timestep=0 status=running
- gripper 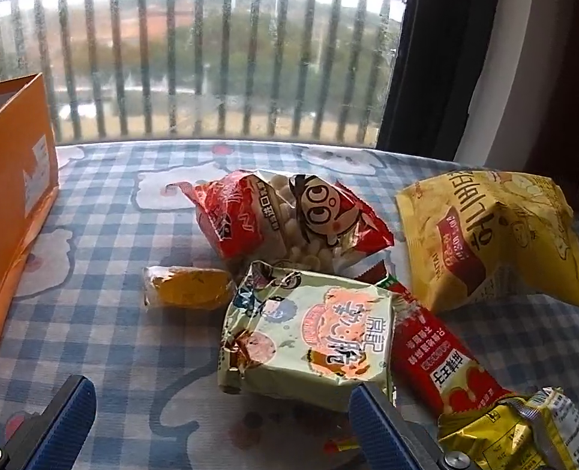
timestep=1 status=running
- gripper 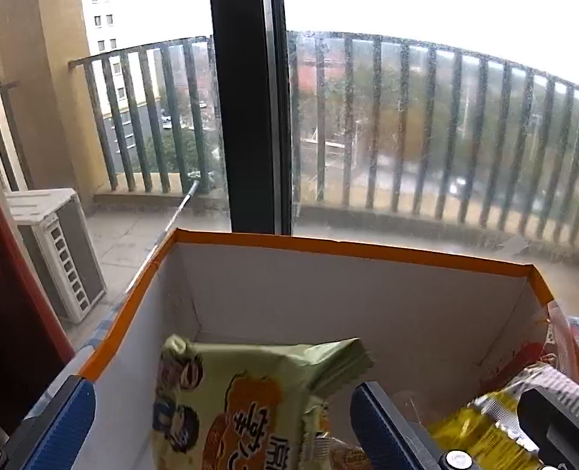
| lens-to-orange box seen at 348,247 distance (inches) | 10.5 |
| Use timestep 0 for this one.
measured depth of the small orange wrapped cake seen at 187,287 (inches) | 8.3 |
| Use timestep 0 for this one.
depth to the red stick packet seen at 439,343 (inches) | 8.6 |
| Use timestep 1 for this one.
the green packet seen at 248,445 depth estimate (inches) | 3.8 |
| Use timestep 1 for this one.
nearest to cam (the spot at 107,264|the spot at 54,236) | spot at 54,236 |
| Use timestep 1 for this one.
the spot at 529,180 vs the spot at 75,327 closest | spot at 529,180 |
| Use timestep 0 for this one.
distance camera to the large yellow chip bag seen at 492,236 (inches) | 9.4 |
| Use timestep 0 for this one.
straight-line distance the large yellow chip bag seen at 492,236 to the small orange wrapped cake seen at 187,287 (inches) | 8.4 |
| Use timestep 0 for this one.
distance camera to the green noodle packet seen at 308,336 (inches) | 7.0 |
